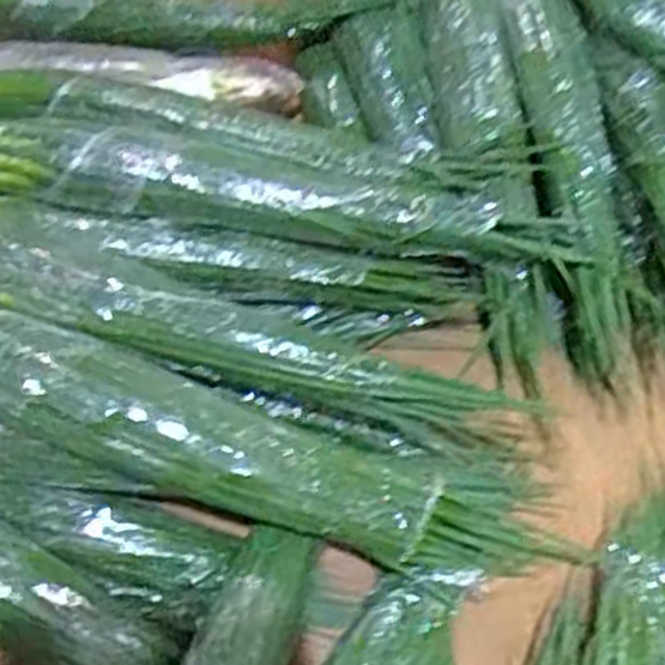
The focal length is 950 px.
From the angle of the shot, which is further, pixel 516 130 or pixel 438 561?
pixel 516 130

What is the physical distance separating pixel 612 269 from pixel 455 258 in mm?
171

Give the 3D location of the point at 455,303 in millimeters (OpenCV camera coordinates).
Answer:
(142, -34, 1105)

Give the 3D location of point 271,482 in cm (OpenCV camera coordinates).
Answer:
(-5.8, 14.0, 89.4)

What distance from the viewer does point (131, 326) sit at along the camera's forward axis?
0.961m

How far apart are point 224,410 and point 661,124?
1.852ft

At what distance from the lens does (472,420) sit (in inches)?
41.09

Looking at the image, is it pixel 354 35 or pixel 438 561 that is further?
pixel 354 35

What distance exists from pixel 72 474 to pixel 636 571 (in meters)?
0.572

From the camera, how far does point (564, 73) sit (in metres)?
1.094

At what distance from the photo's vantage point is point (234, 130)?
1.091 meters

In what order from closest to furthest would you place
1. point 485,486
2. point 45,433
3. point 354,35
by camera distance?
1. point 45,433
2. point 485,486
3. point 354,35

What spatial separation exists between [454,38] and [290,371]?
475 mm

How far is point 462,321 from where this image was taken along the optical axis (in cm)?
111.4

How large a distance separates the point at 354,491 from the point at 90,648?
0.290 m

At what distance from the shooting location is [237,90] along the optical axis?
3.886 feet

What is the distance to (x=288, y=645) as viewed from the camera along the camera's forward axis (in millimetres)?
933

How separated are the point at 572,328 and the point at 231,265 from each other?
1.292 feet

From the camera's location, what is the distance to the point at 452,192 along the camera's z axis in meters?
1.093

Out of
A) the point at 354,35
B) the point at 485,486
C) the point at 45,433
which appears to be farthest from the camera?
the point at 354,35

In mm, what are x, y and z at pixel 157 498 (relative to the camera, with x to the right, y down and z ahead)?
(-186, 175, 1012)

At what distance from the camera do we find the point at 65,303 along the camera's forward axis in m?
0.966

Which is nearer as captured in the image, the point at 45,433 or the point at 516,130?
the point at 45,433
